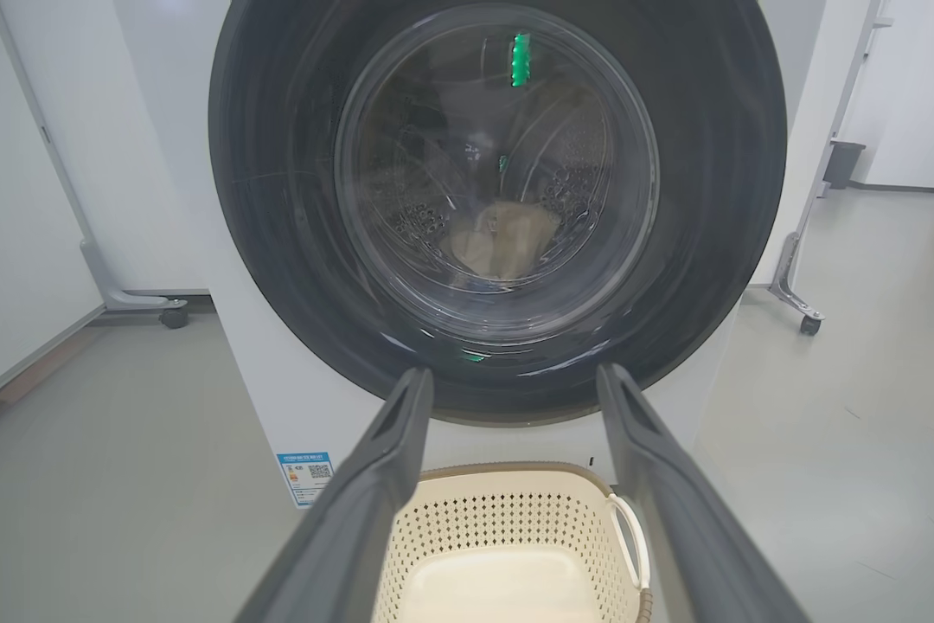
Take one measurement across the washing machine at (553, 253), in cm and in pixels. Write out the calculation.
Actual size: about 53.5 cm
Endpoints: (197, 253), (760, 253)
Size in pixels = 760 - 197 = 563 px
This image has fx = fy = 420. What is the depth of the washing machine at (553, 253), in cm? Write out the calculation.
Distance from the camera = focal length * actual size / size in pixels = 420 * 53.5 / 563 = 39.9 cm
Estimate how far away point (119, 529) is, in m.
0.459
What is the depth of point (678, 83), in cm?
35.3
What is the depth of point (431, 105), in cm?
39.6
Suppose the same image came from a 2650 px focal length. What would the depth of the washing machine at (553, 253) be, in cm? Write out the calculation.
Distance from the camera = focal length * actual size / size in pixels = 2650 * 53.5 / 563 = 251.8 cm
